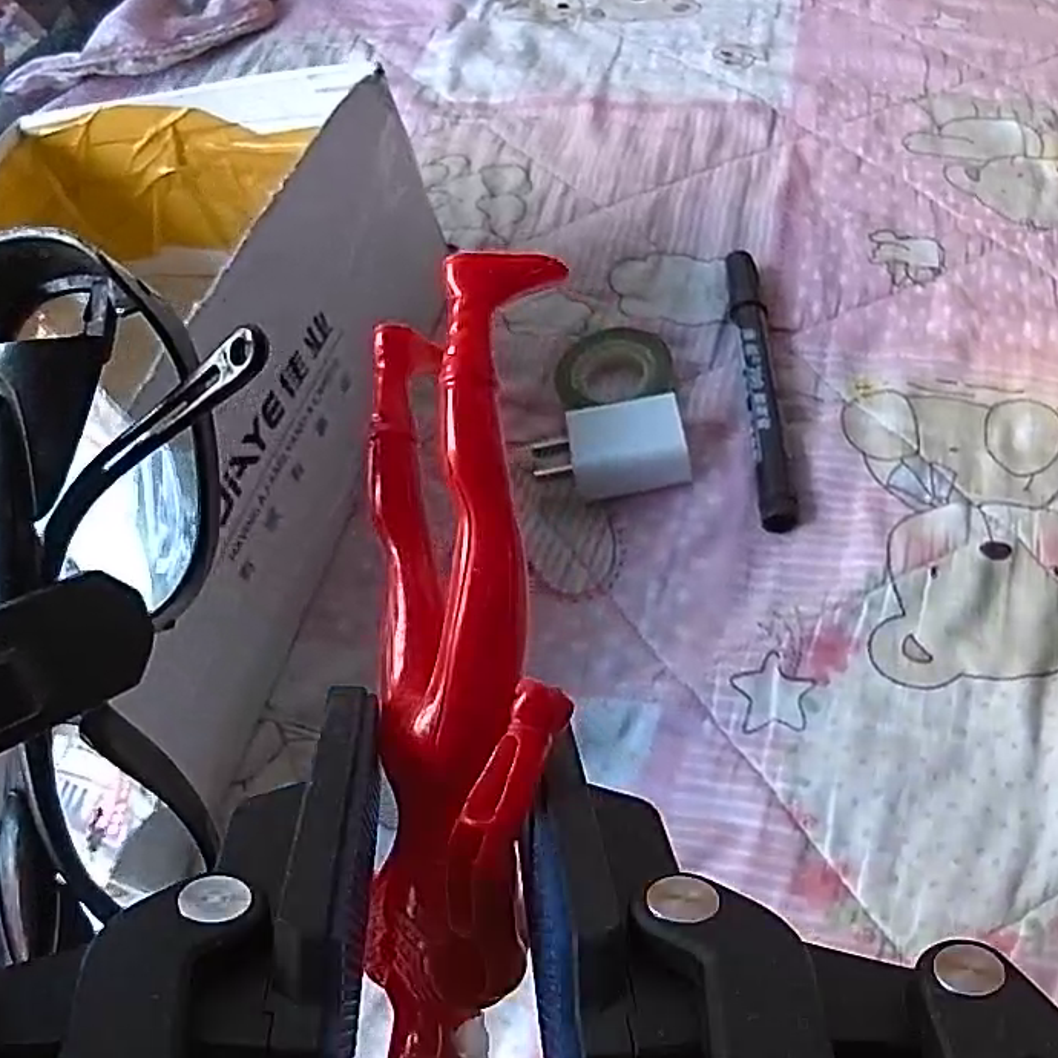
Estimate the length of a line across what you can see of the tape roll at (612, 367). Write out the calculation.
Actual size ≈ 4.8 cm
Opposite edges: (554, 376), (670, 355)
Size in pixels = √((670 − 554)² + (376 − 355)²) = 118 px
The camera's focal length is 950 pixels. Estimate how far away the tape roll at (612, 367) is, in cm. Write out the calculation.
Distance = focal length × actual size / size in pixels = 950 × 4.8 / 118 = 38.6 cm
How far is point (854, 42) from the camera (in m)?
0.48
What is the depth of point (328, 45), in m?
0.65
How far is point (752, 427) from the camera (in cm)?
33.5
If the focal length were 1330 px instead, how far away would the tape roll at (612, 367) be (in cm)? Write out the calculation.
Distance = focal length × actual size / size in pixels = 1330 × 4.8 / 118 = 54.1 cm
